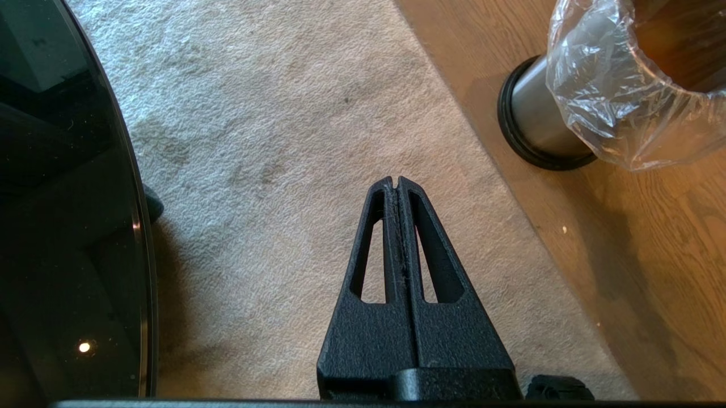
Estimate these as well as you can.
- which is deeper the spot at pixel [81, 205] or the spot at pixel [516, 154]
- the spot at pixel [516, 154]
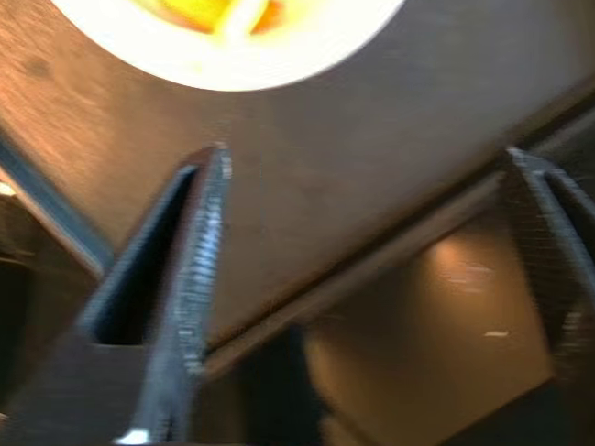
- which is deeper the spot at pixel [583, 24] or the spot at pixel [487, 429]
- the spot at pixel [487, 429]
